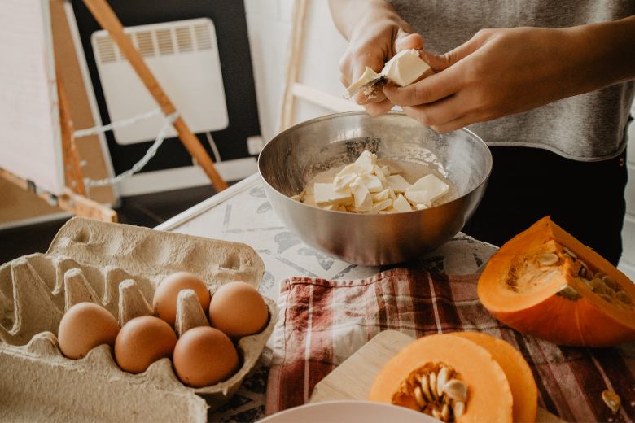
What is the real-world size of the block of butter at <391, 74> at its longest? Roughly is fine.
roughly 91 mm
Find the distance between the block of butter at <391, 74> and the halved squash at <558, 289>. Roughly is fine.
roughly 265 mm
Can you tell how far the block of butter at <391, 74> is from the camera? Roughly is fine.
roughly 569 mm
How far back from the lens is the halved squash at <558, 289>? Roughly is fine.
roughly 486 mm
